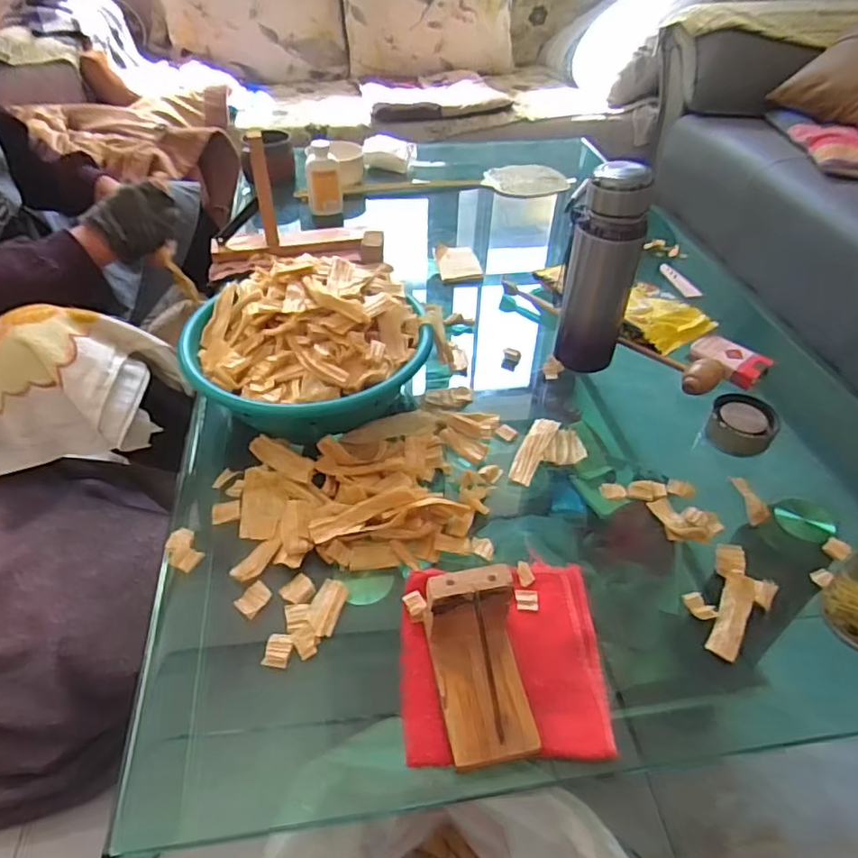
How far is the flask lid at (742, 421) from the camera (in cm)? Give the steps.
Edge pixels: (705, 428), (779, 428)
Physical size ~ 7.9 cm
Apparent size = 779 - 705 = 74 px
Focal length ~ 590 px
Distance = focal length * physical size / apparent size = 590 * 7.9 / 74 = 63.0 cm
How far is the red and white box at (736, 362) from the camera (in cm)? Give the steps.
Edge pixels: (691, 344), (763, 376)
Physical size ~ 9.7 cm
Apparent size = sqrt((763 - 691)**2 + (376 - 344)**2) = 79 px
Distance = focal length * physical size / apparent size = 590 * 9.7 / 79 = 72.4 cm
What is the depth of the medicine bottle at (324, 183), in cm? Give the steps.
Edge pixels: (319, 139), (327, 217)
Physical size ~ 13.4 cm
Apparent size = sqrt((327 - 319)**2 + (217 - 139)**2) = 78 px
Distance = focal length * physical size / apparent size = 590 * 13.4 / 78 = 101.4 cm
